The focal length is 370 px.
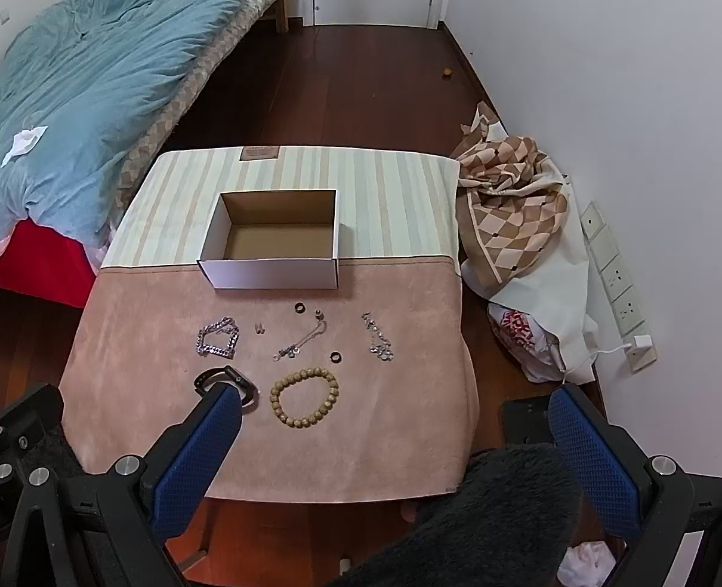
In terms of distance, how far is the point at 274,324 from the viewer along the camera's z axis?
0.468 m

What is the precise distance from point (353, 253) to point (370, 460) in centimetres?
28.3

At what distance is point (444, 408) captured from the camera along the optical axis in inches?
16.43

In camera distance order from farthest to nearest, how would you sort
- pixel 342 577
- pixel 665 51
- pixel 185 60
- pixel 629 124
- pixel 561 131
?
pixel 561 131 → pixel 185 60 → pixel 629 124 → pixel 665 51 → pixel 342 577

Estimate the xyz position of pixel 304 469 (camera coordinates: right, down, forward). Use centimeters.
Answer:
(-6.7, 19.8, 37.9)

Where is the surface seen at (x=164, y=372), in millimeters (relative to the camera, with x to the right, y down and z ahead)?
(-260, 104, 428)

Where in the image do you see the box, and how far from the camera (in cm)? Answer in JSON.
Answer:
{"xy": [272, 239], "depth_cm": 53.3}

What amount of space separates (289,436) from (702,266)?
2.394 feet

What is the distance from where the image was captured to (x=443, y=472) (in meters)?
0.379

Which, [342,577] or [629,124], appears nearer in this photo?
[342,577]

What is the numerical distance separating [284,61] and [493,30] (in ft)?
3.683

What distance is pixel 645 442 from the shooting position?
57.9 cm

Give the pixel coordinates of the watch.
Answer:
(228,375)

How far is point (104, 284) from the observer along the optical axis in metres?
0.489

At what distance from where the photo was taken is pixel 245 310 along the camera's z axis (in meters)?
0.477

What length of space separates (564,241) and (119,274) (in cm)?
97.8

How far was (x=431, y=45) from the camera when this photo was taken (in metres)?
1.895

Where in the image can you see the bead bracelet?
(304,398)

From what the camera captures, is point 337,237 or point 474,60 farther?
point 474,60

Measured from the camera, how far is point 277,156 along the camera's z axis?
63.2cm
